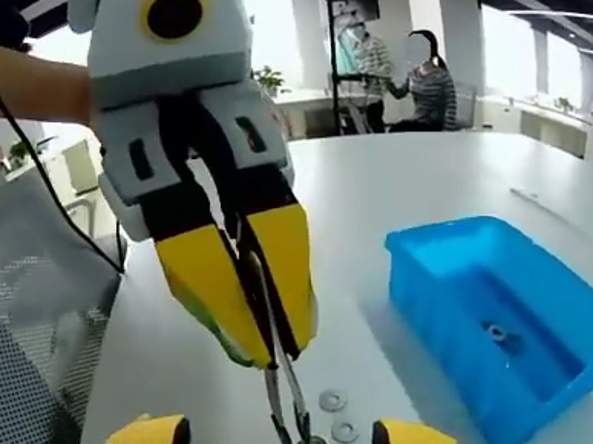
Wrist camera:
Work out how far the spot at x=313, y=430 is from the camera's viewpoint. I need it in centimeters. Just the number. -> 14.7
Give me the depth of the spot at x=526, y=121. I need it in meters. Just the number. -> 2.371
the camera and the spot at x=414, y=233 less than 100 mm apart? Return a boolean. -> False
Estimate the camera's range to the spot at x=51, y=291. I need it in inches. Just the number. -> 8.8
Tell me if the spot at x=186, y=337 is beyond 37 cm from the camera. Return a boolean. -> False
